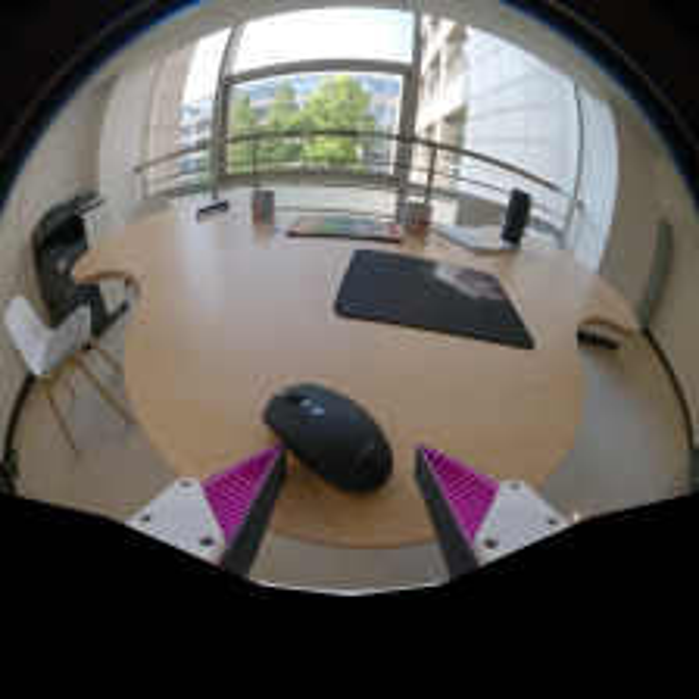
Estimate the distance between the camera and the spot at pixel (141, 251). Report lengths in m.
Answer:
0.55 m
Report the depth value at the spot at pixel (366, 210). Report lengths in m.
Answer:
1.88 m
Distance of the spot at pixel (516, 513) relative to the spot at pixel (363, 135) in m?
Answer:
2.09 m
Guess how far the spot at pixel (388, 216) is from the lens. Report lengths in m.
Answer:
1.89 m
